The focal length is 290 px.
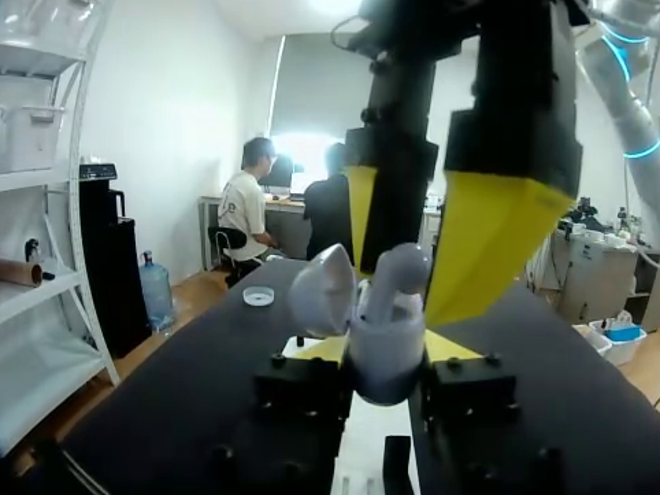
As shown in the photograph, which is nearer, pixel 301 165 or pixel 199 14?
pixel 199 14

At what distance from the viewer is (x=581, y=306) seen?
1317mm

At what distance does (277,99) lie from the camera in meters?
2.767

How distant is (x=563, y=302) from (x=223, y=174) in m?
3.128

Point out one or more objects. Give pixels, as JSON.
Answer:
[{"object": "case", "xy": [386, 347]}, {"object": "grey earbud", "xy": [405, 268]}]

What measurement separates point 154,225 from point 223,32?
185.1 centimetres

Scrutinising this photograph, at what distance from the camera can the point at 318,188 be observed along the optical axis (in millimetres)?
1646

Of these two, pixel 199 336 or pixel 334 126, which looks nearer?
pixel 199 336

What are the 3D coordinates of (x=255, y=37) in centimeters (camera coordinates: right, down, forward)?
(-95.5, -226.0, 251.6)

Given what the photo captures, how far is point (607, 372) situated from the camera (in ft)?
0.800

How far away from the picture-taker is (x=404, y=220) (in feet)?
0.287

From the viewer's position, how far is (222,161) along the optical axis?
8.533ft

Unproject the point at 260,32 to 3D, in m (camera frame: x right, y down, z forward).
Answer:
(-0.889, -2.297, 2.466)

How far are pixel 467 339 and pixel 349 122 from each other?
2.628 m

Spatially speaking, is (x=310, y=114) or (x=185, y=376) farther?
(x=310, y=114)

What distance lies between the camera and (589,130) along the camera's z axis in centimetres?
198.4

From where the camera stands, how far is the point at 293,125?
2.787m

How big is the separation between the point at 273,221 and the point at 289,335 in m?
2.457
